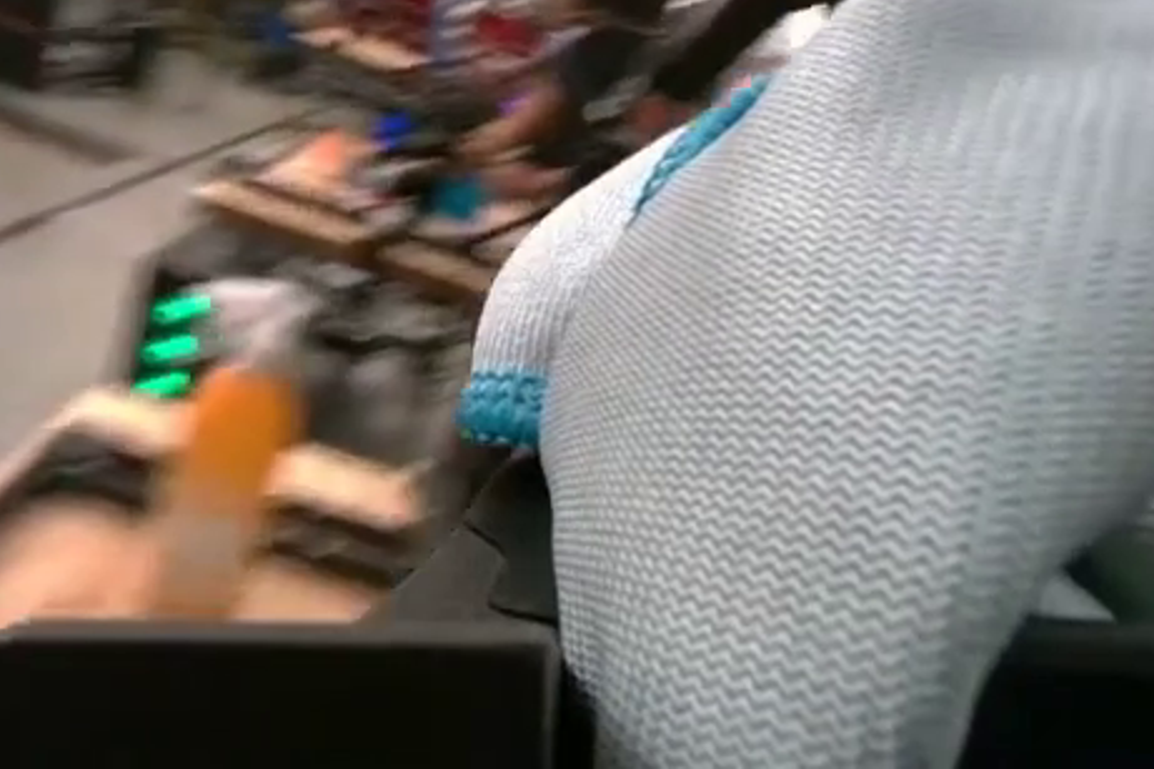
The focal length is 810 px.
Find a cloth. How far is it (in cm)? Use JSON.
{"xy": [889, 369], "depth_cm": 5.8}
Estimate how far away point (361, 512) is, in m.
0.758
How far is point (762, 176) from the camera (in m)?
0.070
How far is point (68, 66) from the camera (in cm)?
481.4
